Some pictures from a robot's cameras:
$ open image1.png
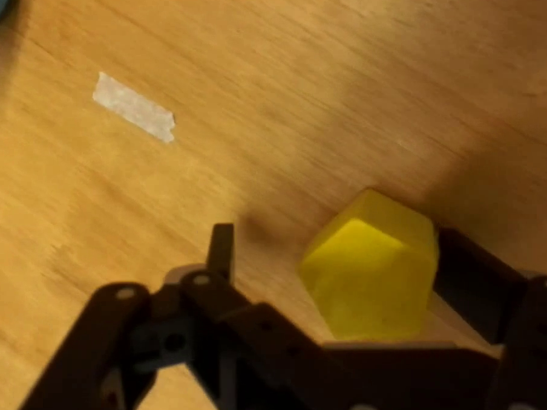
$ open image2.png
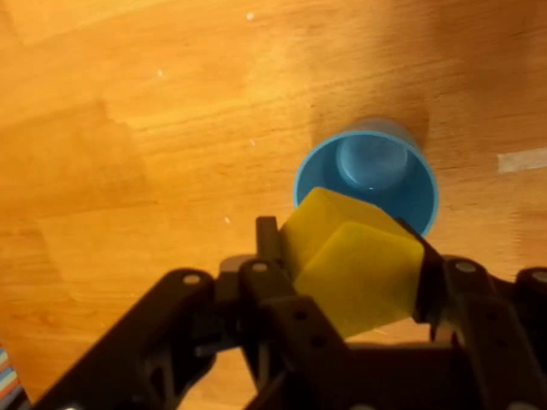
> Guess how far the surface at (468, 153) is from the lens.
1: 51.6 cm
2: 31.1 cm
2
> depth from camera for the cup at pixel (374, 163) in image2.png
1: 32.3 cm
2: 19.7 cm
1
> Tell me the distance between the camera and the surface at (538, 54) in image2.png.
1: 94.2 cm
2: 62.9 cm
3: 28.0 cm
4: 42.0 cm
3
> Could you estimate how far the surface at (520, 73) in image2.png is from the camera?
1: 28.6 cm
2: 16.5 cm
1
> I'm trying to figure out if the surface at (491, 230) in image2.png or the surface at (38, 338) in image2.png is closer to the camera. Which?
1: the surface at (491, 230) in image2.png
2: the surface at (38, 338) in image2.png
1
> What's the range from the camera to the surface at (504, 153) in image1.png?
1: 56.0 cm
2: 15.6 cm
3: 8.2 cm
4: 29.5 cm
2
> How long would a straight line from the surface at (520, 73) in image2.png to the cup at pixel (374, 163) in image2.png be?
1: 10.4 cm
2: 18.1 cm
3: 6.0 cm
1
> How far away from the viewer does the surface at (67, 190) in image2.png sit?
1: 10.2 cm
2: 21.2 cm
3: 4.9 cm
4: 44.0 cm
4
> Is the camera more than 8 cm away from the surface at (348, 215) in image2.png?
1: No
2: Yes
2
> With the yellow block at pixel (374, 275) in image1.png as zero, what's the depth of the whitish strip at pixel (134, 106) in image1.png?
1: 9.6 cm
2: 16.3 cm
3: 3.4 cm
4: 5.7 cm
4
